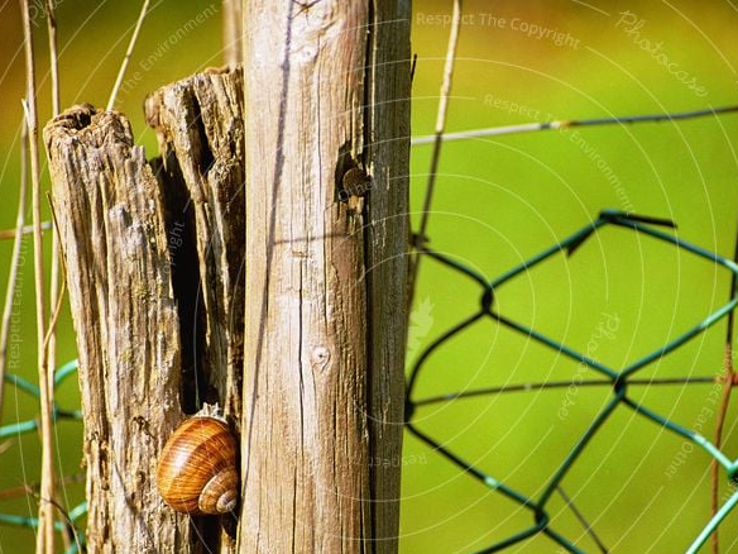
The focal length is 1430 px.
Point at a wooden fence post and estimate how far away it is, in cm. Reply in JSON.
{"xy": [124, 393], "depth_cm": 55.0}
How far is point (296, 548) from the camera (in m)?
0.541
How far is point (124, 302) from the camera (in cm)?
54.4
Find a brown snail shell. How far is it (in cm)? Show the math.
Pixel: (200, 467)
Edge pixels: (196, 514), (205, 407)
Span in pixels = √((205 - 196)² + (514 - 407)²) = 107 px
True span ≈ 4.0 cm
Depth = focal length × true span / span in pixels = 1430 × 4.0 / 107 = 53.5 cm
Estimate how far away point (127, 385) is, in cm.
54.9
